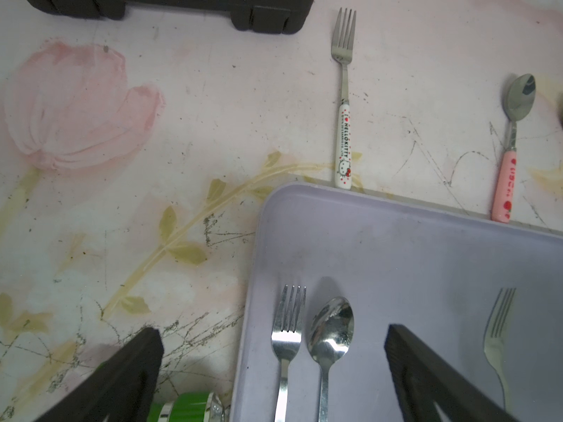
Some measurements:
Depth reading at the black case at 272,16? Answer in a sentence.
Answer: The depth of the black case at 272,16 is 212 millimeters.
How much higher or lower than the tool line is the black case at 272,16, as seen by the wrist camera? Answer in a sentence.
Answer: In the end effector frame, the vertical misalignment between the approach axis and the black case at 272,16 is 134 millimeters up.
Checking: how far is the tray at 419,267 from my camera right now? Answer in a sentence.
Answer: Judging by eye, the tray at 419,267 is 221 millimeters from the camera.
How far does the tray at 419,267 sit to either side of the jaws? Answer in a sentence.
Answer: The lateral offset of the tray at 419,267 from the gripper fingertips is 136 millimeters right.
How far left or right should I steer the arm to line up with the black case at 272,16? Answer in a sentence.
Answer: The lateral offset of the black case at 272,16 from the gripper fingertips is 2 millimeters left.
